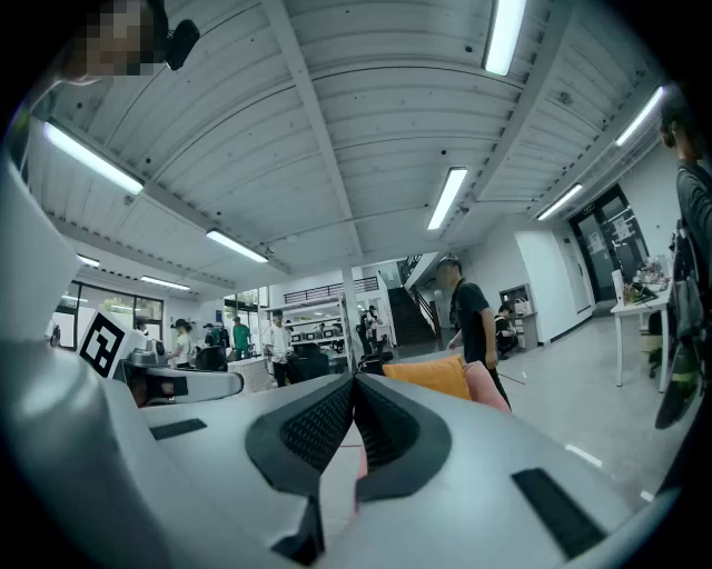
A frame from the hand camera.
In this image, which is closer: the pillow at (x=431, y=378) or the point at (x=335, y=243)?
The pillow at (x=431, y=378)
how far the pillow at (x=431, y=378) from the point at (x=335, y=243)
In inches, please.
120.0 in
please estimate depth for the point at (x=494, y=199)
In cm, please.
230.9 cm
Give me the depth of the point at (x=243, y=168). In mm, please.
1324 mm
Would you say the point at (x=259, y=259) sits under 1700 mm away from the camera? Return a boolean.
False
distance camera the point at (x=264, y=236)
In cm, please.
256.6 cm
